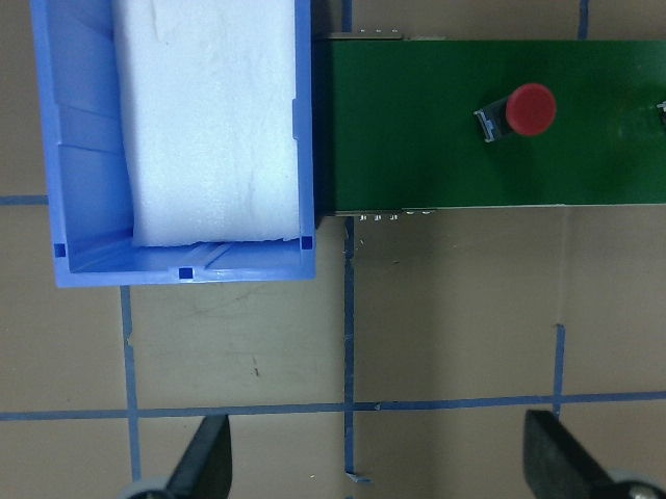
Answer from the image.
[INFO] which nearer point (116, 166) vs point (443, 285): Point (116, 166).
[INFO] point (443, 285) → point (116, 166) length: 0.353 metres.
[INFO] real distance point (538, 63) to point (461, 343): 0.295 metres.
[INFO] point (545, 200) distance from lens: 0.443 metres.
[INFO] true distance point (545, 200) to point (251, 226): 0.279 metres.
[INFO] point (461, 343) depth from viewpoint: 0.539 metres.
